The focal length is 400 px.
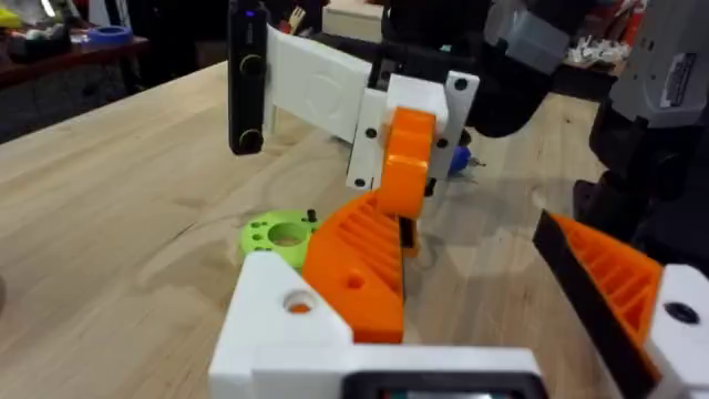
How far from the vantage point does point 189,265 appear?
0.382m

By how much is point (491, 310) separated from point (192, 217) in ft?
1.049

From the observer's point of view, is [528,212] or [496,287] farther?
[528,212]

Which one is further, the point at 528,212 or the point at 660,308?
the point at 528,212

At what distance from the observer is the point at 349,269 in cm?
12.5

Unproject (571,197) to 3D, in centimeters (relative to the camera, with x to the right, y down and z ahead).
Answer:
(29.5, -0.8, 54.2)

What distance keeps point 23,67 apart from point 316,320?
1.453m

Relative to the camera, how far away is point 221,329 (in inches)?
12.97

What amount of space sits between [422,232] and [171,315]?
0.872 ft

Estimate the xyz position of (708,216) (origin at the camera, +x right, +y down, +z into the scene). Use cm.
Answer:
(43.3, 1.6, 48.8)

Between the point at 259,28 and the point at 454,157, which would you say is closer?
the point at 259,28

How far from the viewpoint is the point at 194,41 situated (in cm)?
215.0

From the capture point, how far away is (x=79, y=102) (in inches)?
96.16

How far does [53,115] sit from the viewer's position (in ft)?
7.446

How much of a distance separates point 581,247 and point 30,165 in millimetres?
592

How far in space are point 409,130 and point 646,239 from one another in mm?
410

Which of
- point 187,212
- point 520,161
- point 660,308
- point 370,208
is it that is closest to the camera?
point 660,308

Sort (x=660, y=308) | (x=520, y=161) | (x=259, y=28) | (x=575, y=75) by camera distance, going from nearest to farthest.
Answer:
(x=660, y=308)
(x=259, y=28)
(x=520, y=161)
(x=575, y=75)

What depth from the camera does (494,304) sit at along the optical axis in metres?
0.377

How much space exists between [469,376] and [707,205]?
605 millimetres

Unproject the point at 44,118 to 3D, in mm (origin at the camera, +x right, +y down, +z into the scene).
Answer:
(-1709, -477, 2248)

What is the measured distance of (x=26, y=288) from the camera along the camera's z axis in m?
0.344

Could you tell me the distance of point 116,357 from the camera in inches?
11.85
